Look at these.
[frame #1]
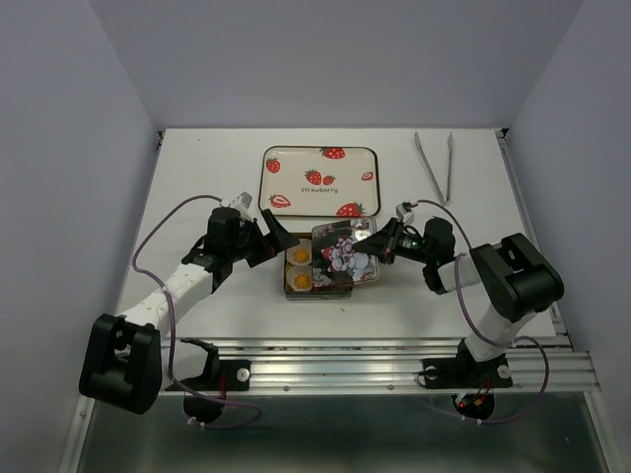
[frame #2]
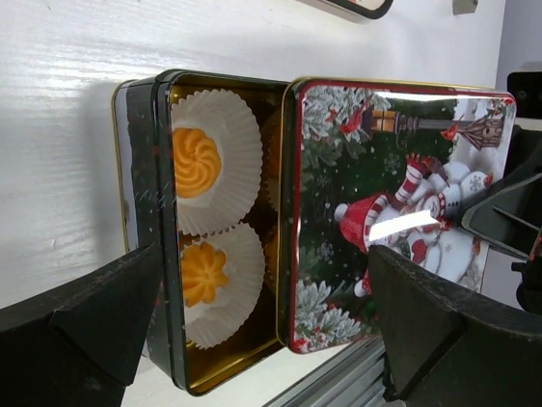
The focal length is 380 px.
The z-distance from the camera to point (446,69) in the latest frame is 19.5 inches.
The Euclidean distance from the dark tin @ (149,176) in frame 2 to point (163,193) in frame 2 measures 0.5 inches.
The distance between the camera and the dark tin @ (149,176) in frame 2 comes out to 7.3 inches.
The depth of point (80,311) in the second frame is 3.5 inches.
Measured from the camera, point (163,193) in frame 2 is 7.1 inches away.
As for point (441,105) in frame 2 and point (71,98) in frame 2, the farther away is point (441,105) in frame 2.
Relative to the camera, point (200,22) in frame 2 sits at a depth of 9.0 inches.
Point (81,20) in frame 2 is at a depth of 7.3 inches.
